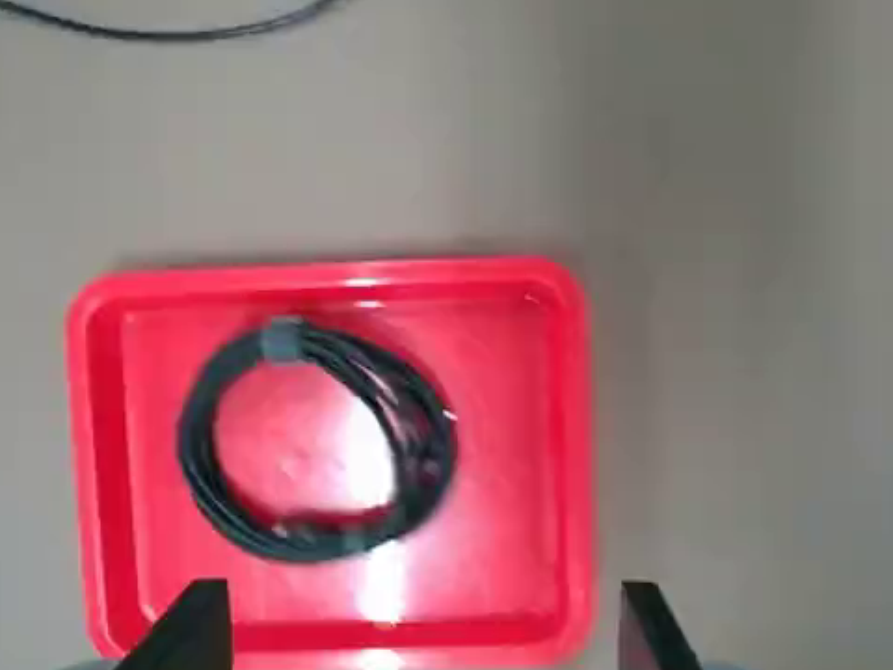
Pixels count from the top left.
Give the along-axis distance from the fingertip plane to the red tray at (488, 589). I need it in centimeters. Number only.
31.6

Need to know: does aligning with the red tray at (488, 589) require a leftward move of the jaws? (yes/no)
No.

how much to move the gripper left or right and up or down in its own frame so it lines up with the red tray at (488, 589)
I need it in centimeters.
1.6 right; 14.4 down

